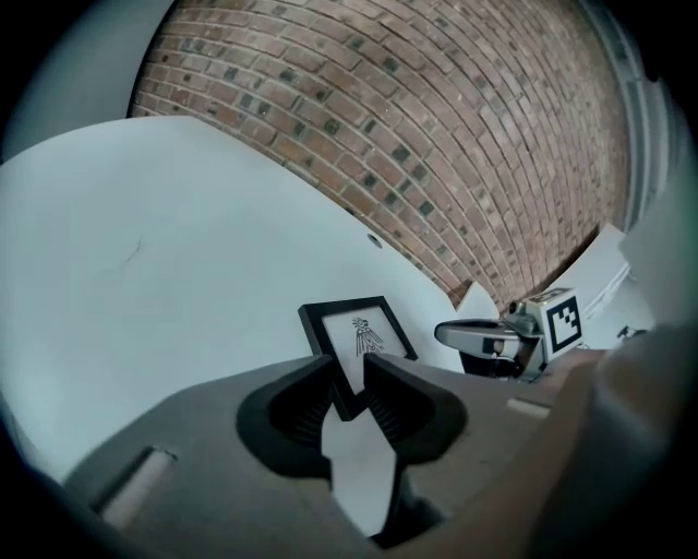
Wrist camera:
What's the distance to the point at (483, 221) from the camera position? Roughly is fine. 49 centimeters
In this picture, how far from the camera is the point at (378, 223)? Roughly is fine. 53 centimeters
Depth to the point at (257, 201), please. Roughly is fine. 23 centimeters
